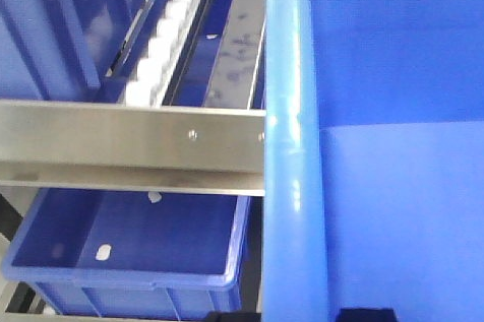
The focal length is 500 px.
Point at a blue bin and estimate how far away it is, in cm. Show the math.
Position in the image: (171, 266)
Endpoints: (9, 249), (241, 259)
Size in the image = sqrt((241 - 9)**2 + (259 - 249)**2) = 232 px
True size ~ 37.8 cm
Distance from the camera = focal length * true size / size in the image = 500 * 37.8 / 232 = 81.5 cm
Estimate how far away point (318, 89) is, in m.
0.311
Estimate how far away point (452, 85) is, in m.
0.279
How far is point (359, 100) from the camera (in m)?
0.314
